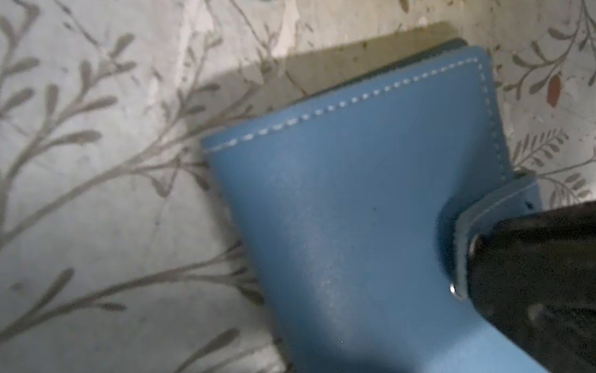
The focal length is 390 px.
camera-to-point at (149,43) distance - 8.4 cm
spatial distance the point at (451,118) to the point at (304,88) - 3.5 cm
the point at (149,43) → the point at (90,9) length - 1.0 cm
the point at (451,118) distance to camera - 8.6 cm
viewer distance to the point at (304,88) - 9.5 cm
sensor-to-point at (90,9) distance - 8.1 cm
